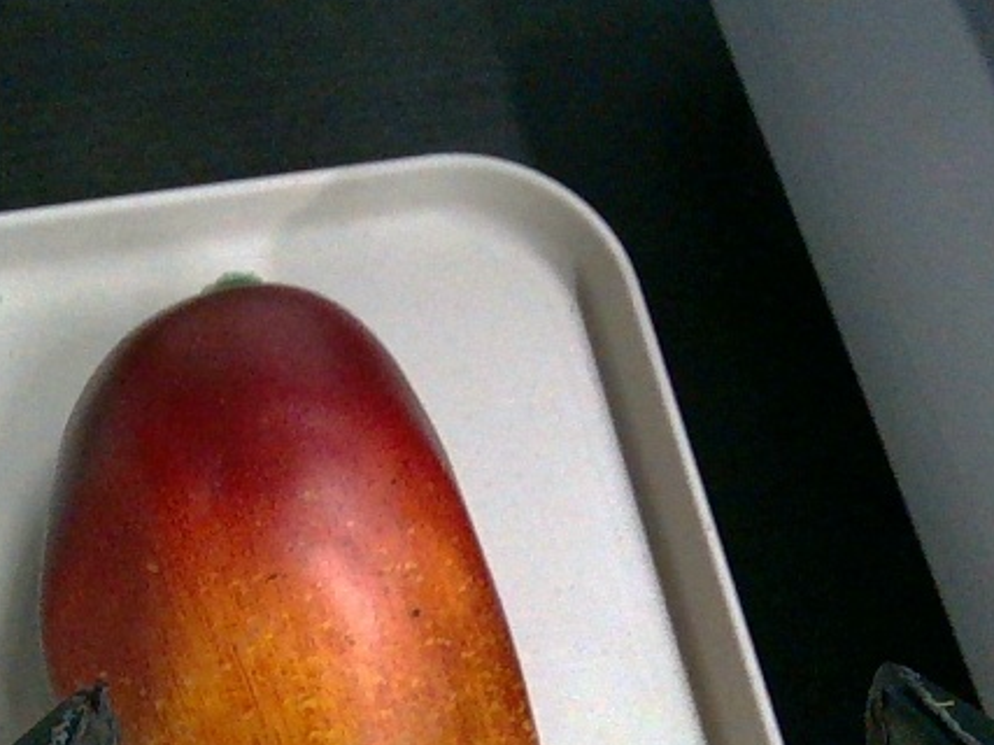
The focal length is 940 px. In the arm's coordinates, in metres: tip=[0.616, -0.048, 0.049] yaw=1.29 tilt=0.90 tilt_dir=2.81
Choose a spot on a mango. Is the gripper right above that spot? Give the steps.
Mango: at (301, 680)
Spot straight below the gripper: (475, 712)
Error right in the image ≈ -0.021 m
Error up in the image ≈ 0.003 m
Image right, in the arm's axes = (cos(yaw), sin(yaw)) = (cos(1.29), sin(1.29)) = (0.277, 0.961)
Image up, in the arm's axes = (-sin(yaw), cos(yaw)) = (-0.961, 0.277)
Move = error right * image right + error up * image up = -0.021 * (0.277, 0.961) + 0.003 * (-0.961, 0.277) = (-0.009, -0.019) m
New position = tip + move = (0.616, -0.048) + (-0.009, -0.019) = (0.607, -0.067) m
Distance to move = sqrt((-0.009)^2 + (-0.019)^2) = 0.021 m
Lined up (within 0.02 m)? 0.021 >= 0.02, so no
